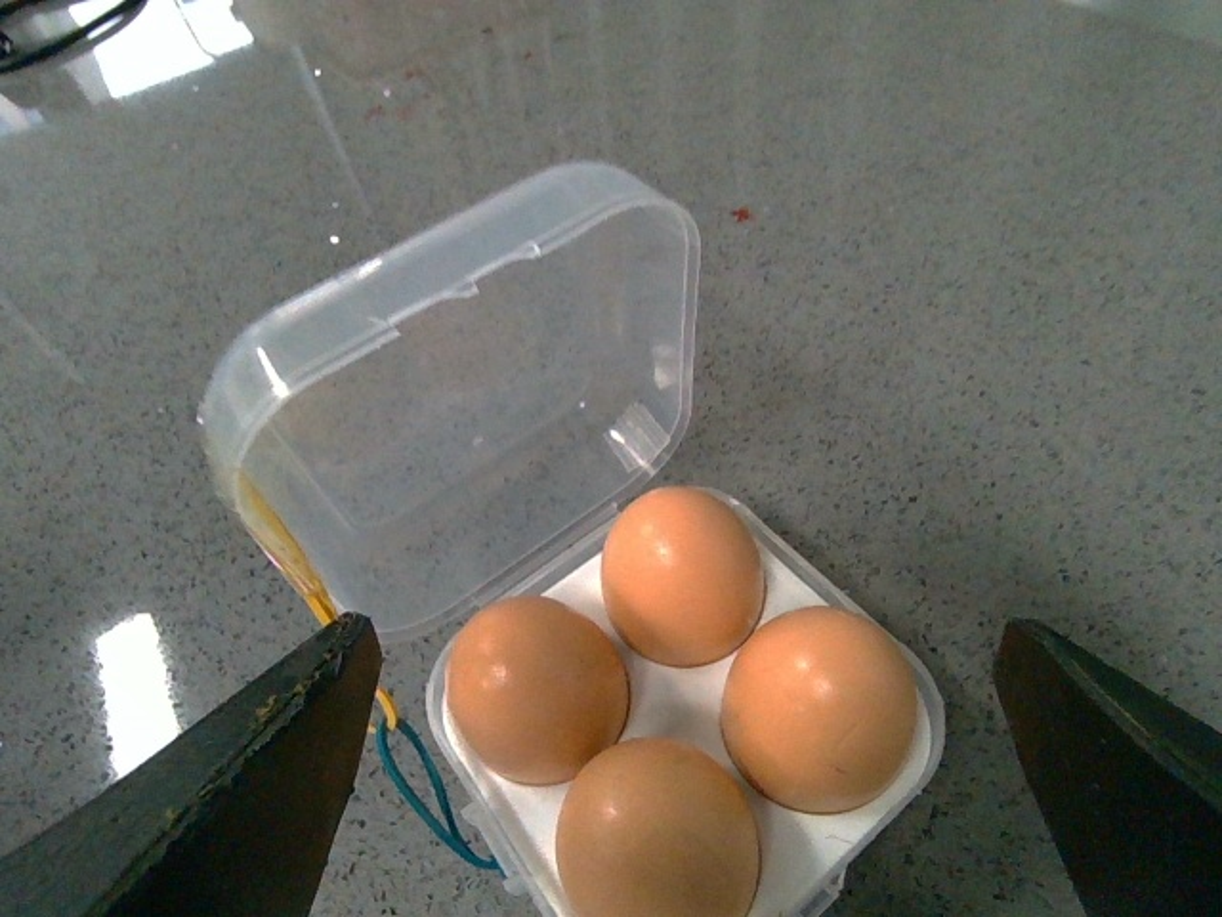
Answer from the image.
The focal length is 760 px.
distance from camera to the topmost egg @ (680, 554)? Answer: Its depth is about 18.2 cm.
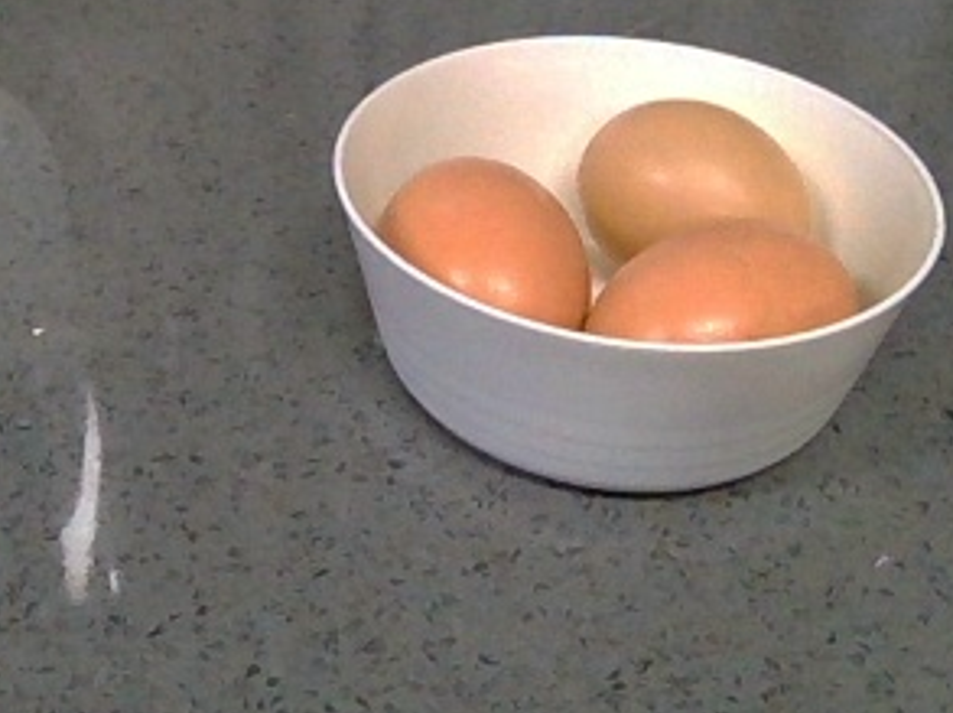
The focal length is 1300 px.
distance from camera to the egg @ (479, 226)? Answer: Its depth is about 25.0 cm.
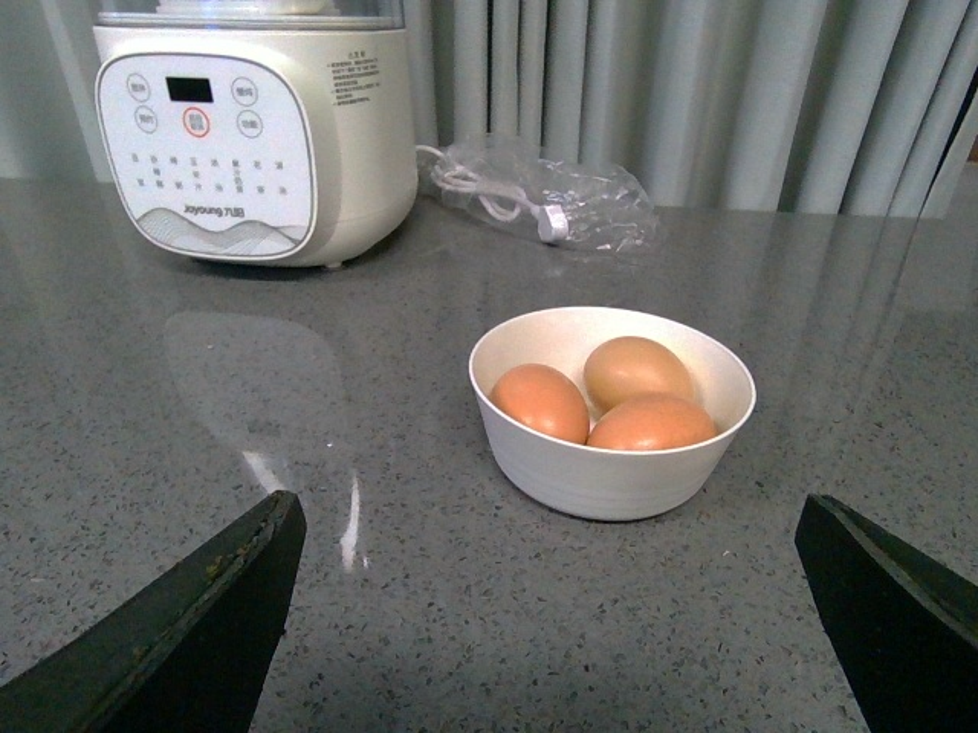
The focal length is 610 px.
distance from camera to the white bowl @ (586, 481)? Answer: Its depth is about 22.3 cm.
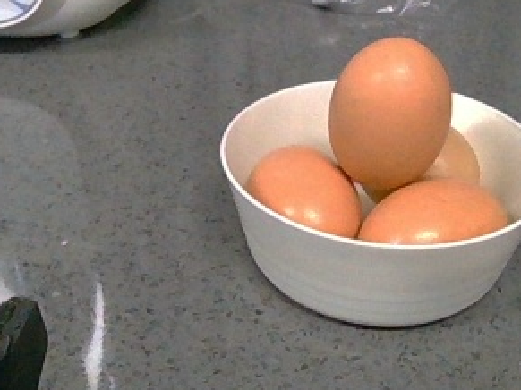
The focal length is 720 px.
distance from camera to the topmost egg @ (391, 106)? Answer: Its depth is about 23.5 cm.
